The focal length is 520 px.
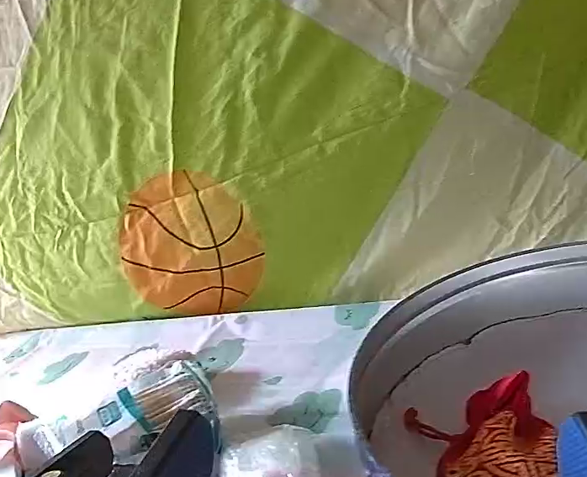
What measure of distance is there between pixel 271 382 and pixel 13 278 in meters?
0.371

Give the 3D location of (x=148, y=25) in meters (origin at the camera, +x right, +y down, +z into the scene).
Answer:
(-0.127, -0.178, 0.398)

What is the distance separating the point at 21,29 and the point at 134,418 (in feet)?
1.285

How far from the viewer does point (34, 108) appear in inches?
17.97

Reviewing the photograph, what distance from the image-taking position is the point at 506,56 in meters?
0.341

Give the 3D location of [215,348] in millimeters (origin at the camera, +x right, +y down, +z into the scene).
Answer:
(-70, 95, 446)

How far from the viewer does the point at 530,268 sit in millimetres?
313

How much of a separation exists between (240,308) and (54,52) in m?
0.308

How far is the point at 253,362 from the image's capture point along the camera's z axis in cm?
40.6

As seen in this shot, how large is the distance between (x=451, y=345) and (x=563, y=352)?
7.3cm

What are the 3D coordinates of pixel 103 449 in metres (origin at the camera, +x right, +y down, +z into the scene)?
(-0.078, 0.080, 0.183)

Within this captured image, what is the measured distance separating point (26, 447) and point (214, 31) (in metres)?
0.330

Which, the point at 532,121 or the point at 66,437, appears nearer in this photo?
the point at 66,437

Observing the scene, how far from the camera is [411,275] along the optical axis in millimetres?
437

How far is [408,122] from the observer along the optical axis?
0.377m

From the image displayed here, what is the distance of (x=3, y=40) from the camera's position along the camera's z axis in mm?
445

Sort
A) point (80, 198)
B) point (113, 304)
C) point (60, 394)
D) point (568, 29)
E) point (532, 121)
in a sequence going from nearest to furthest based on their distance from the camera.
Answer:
point (568, 29)
point (532, 121)
point (60, 394)
point (80, 198)
point (113, 304)

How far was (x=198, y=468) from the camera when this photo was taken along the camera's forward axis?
0.105 m

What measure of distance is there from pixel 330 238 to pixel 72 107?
0.269 meters

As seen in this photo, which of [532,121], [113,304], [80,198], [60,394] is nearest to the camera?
[532,121]

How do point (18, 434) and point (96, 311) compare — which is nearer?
point (18, 434)

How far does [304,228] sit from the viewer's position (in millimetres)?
435

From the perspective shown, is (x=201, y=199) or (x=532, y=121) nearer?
(x=532, y=121)
